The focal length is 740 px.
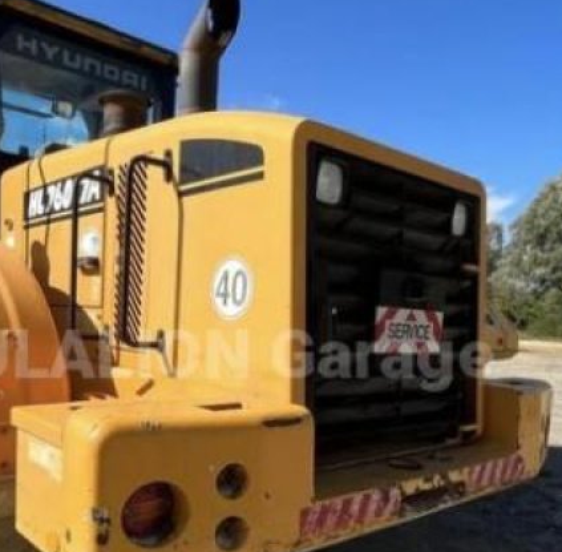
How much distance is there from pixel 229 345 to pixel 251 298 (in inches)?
7.7

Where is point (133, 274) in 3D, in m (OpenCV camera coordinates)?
(-0.62, -0.01, 3.06)

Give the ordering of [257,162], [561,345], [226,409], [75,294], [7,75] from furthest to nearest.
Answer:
[561,345], [7,75], [75,294], [257,162], [226,409]

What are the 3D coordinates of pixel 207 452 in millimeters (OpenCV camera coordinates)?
(-206, 499, 2042)

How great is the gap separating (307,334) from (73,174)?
146 centimetres

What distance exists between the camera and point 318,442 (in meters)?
2.88

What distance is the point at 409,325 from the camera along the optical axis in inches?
126

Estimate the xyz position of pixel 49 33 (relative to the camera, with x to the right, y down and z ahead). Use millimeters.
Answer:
(-1376, -1430, 4411)

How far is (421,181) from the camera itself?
3.23 meters

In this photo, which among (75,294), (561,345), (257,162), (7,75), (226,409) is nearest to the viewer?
(226,409)

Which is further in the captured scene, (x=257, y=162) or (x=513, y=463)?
(x=513, y=463)

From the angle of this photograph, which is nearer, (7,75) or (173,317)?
(173,317)

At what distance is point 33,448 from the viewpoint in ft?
6.97

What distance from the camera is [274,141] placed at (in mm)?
2624

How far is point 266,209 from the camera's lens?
2.63 metres

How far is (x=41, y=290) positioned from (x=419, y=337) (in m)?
1.64

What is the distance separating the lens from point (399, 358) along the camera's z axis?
124 inches

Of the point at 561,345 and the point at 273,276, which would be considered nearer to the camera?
the point at 273,276

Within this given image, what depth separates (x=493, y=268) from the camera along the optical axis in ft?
150

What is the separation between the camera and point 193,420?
203 cm

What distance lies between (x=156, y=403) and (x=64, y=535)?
487 millimetres

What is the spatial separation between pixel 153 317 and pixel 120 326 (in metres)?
0.20

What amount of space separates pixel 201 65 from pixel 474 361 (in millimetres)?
1905
